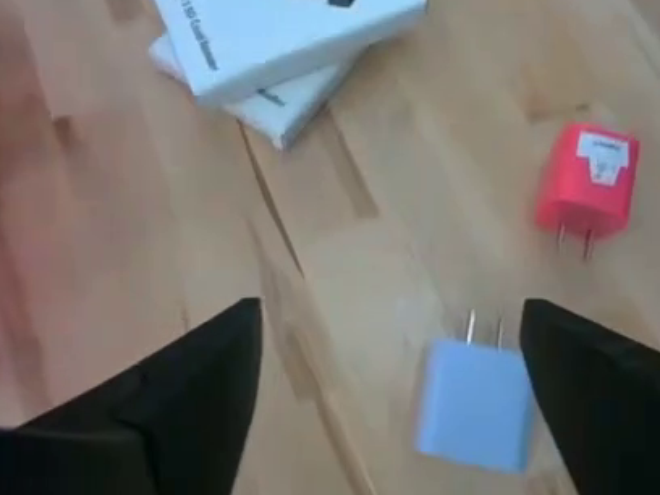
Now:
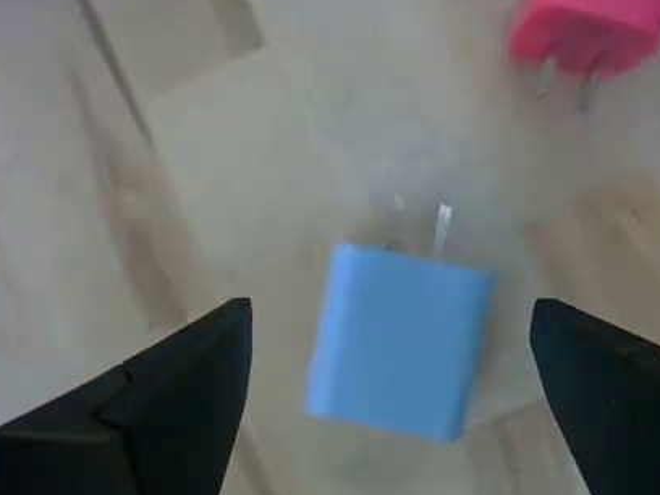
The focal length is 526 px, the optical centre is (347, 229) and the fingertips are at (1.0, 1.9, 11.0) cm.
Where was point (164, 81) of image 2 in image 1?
[312, 235]
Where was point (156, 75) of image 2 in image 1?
[307, 231]
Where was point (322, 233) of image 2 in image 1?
[418, 335]
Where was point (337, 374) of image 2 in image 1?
[438, 423]
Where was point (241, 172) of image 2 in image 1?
[363, 294]
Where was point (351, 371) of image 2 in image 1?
[448, 421]
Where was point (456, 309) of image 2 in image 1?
[517, 381]
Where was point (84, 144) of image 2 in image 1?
[258, 276]
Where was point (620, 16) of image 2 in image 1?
[602, 208]
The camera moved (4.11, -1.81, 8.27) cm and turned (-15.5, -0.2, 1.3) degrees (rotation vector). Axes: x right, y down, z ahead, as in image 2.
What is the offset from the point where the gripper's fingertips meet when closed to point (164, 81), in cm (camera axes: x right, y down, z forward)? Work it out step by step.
Match in image 1: (312, 235)
Lens distortion: small
Without the rotation = (312, 235) rotated by (15.5, 0.2, -1.3) degrees = (311, 90)
Parallax in x = 311 - 164 = 147 px
Pixels from centre = 311 - 347 = -36 px
Depth = (focal length · move right - pixels from centre · move ahead) / parallax = (526 · 4.11 - (-36) · 8.27) / 147 = (2161.86 - (-297.72)) / 147 = 2459.58 / 147 = 16.7 cm
Right of the camera = (x - centre x) · depth / focal length = (164 - 347) · 16.7 / 526 = -5.8 cm
Down from the camera = (y - centre y) · depth / focal length = (81 - 229) · 16.7 / 526 = -4.7 cm
From the fingertips = (right, down, depth) - fingertips = (-5.8, -4.7, 16.7) - (1.0, 1.9, 11.0) = (-6.8, -6.6, 5.7) cm
Is that point where the fingertips would close? no
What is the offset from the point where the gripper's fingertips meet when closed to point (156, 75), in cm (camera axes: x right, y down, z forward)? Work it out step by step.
Match in image 1: (307, 231)
Lens distortion: small
Without the rotation = (307, 231) rotated by (15.5, 0.2, -1.3) degrees = (306, 86)
Parallax in x = 306 - 156 = 150 px
Pixels from centre = 306 - 347 = -41 px
Depth = (focal length · move right - pixels from centre · move ahead) / parallax = (526 · 4.11 - (-41) · 8.27) / 150 = (2161.86 - (-339.07)) / 150 = 2500.93 / 150 = 16.7 cm
Right of the camera = (x - centre x) · depth / focal length = (156 - 347) · 16.7 / 526 = -6.1 cm
Down from the camera = (y - centre y) · depth / focal length = (75 - 229) · 16.7 / 526 = -4.9 cm
From the fingertips = (right, down, depth) - fingertips = (-6.1, -4.9, 16.7) - (1.0, 1.9, 11.0) = (-7.1, -6.8, 5.7) cm
Is that point where the fingertips would close? no
